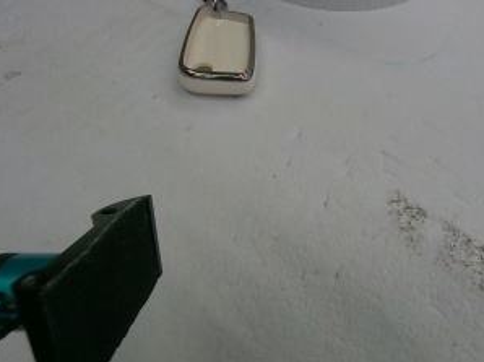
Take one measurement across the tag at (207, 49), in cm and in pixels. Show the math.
Real size ≈ 3.8 cm
Edges: (182, 49), (254, 49)
Size in pixels = 254 - 182 = 72 px
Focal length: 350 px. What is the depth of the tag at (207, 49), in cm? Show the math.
Depth = focal length * real size / size in pixels = 350 * 3.8 / 72 = 18.5 cm
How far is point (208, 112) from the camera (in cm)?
18.3
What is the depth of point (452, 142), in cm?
18.1
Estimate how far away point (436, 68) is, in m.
0.211
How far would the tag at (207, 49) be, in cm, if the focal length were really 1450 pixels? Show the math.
Depth = focal length * real size / size in pixels = 1450 * 3.8 / 72 = 76.5 cm
